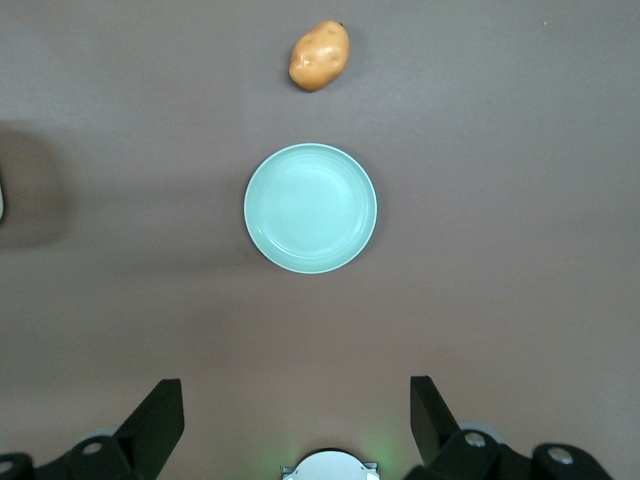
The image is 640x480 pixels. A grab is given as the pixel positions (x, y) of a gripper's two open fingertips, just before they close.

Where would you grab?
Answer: [[301, 30], [337, 86]]

